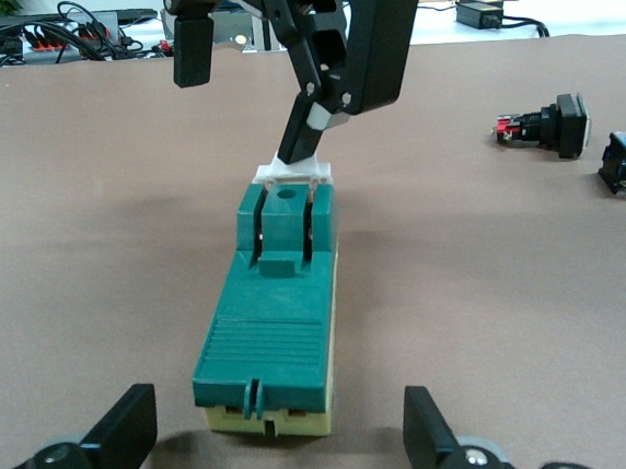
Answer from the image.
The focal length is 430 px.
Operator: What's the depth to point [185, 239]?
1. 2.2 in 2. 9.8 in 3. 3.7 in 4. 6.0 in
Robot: 2
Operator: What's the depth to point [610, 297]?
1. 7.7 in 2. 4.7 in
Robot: 1
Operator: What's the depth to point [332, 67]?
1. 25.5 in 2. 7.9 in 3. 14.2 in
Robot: 2
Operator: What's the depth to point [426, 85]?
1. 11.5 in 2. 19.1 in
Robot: 2
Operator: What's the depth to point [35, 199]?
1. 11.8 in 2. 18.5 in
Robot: 1
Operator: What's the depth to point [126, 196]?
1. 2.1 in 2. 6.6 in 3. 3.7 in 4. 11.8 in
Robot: 4
